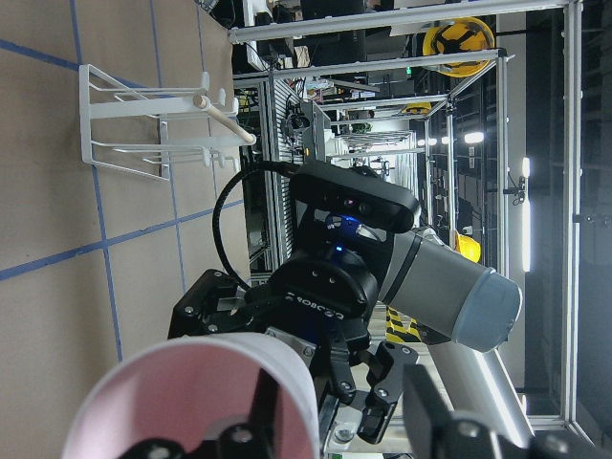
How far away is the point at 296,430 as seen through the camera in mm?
134

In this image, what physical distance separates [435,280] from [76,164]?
47.4cm

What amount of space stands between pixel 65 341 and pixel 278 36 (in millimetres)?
996

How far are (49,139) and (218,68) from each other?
0.703 metres

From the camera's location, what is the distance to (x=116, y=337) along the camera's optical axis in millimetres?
651

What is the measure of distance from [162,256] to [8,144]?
368mm

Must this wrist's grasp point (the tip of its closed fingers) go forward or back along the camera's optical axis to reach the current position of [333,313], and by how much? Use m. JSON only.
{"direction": "forward", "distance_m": 0.114}

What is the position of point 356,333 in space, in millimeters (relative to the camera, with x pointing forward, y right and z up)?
(264, 28, -61)

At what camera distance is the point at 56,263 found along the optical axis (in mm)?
535

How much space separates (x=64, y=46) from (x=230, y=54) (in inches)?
29.73

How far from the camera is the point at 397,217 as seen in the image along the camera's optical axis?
282 mm

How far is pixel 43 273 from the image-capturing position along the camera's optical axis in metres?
0.513

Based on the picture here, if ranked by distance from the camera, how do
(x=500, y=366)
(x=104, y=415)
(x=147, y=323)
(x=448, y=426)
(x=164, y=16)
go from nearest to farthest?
(x=448, y=426) → (x=104, y=415) → (x=500, y=366) → (x=147, y=323) → (x=164, y=16)

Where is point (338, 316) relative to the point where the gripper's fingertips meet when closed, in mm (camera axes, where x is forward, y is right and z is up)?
(113, 6, 5)

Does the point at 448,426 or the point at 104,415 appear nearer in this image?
the point at 448,426

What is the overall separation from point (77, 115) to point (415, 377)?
59.3cm

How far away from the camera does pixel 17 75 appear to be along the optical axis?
1.593ft

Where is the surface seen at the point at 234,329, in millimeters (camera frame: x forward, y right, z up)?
(234, -39, -52)

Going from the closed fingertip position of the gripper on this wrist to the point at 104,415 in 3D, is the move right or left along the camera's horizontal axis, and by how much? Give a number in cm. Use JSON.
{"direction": "left", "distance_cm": 8.2}

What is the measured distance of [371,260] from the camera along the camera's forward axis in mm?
314

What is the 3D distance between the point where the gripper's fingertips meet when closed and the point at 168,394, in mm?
66

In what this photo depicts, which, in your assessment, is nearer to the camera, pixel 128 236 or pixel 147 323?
pixel 128 236

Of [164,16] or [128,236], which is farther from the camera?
[164,16]

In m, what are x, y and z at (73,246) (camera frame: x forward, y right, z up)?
(0.566, -0.300, -0.019)

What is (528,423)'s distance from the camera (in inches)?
20.14

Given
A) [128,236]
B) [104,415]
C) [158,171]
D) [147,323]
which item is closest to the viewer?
[104,415]

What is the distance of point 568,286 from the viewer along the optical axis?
1.262 meters
